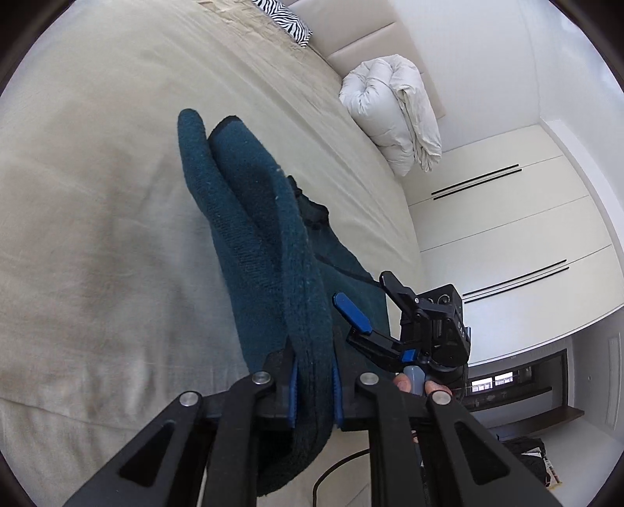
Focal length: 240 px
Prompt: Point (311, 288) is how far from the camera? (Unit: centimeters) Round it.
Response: About 10 centimeters.

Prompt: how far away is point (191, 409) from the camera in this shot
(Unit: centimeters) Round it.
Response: About 6 centimeters.

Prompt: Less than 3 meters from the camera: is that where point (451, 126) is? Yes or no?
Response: Yes.

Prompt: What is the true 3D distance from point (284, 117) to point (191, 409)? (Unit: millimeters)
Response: About 458 millimeters.

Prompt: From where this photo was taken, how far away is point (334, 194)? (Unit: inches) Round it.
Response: About 18 inches.

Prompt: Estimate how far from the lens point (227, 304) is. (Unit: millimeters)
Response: About 190 millimeters.

